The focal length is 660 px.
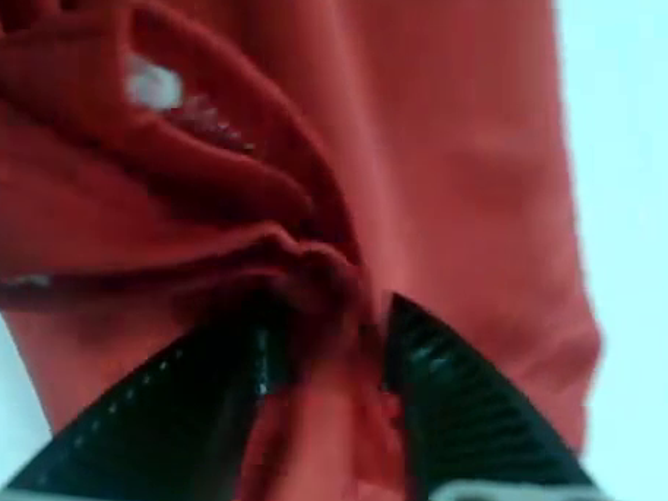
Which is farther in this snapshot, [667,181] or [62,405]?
[667,181]

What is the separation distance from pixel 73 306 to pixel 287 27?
67mm

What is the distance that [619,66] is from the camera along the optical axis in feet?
0.542

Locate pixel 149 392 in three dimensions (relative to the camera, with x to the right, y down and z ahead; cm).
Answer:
(-2.8, 2.1, 10.1)

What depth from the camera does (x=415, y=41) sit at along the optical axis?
0.139m

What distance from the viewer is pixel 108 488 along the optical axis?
82 mm

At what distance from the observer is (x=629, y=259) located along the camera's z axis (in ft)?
0.599

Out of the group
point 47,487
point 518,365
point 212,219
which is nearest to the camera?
point 47,487

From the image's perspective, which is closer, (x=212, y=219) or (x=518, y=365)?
(x=212, y=219)

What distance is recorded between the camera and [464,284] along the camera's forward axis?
6.09 inches

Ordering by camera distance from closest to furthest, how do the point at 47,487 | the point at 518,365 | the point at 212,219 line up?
the point at 47,487, the point at 212,219, the point at 518,365

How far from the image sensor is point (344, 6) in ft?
0.433

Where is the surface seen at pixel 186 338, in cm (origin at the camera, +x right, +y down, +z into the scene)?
(-2.6, 1.5, 11.6)

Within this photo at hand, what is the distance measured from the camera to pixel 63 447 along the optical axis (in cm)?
8.8

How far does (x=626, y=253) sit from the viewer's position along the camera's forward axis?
0.596 ft

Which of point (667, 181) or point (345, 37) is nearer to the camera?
point (345, 37)

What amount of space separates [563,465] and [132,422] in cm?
5.9

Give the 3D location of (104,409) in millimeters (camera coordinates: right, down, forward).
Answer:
(-33, 23, 96)

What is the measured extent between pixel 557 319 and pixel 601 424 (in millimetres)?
49

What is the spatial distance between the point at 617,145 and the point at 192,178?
0.366 ft

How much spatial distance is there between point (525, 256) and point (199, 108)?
0.084 m

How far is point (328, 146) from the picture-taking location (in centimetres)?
13.3

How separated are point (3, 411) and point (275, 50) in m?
0.088
